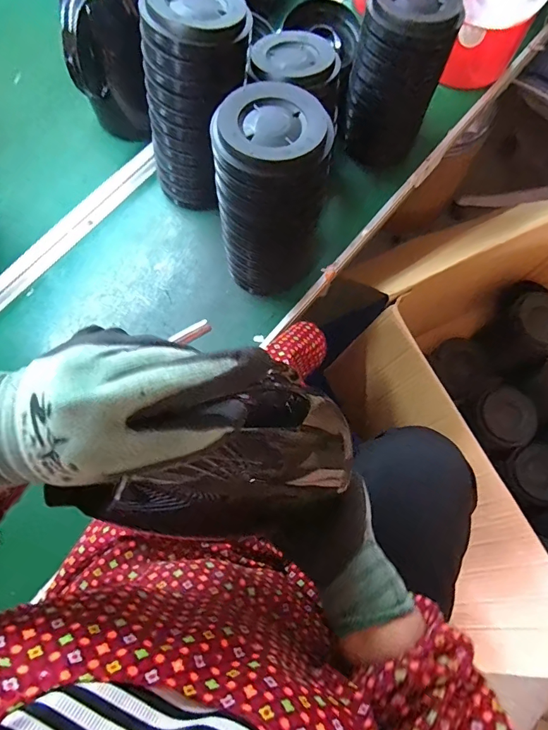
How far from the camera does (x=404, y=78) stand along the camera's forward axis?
1.961 feet

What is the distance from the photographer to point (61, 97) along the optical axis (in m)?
0.739

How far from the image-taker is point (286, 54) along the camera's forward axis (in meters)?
0.557

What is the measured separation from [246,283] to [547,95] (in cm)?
110.1

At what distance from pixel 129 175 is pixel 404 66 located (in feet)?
1.449

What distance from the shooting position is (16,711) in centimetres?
19.9

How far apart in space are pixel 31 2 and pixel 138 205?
446 millimetres

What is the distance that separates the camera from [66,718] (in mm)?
206

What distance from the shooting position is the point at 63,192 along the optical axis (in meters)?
0.698

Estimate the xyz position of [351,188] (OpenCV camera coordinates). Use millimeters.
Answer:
(130, -295, 695)

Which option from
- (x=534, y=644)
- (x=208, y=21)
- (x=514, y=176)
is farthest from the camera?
(x=514, y=176)

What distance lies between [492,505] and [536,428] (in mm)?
342

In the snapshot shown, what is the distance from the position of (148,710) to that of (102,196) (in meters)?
0.672

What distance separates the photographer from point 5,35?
29.36 inches

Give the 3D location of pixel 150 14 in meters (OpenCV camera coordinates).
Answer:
(-0.137, -0.389, 0.472)

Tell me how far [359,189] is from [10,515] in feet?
2.327

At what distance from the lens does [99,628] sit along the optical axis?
0.254 metres

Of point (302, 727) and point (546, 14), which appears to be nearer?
point (302, 727)

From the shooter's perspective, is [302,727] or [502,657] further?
[502,657]

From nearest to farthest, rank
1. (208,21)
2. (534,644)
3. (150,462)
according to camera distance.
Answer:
(150,462) → (208,21) → (534,644)

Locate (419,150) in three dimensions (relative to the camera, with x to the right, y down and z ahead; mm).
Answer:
(267, -394, 763)

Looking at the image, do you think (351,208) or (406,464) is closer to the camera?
(406,464)

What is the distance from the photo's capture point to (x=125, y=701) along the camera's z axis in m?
0.218
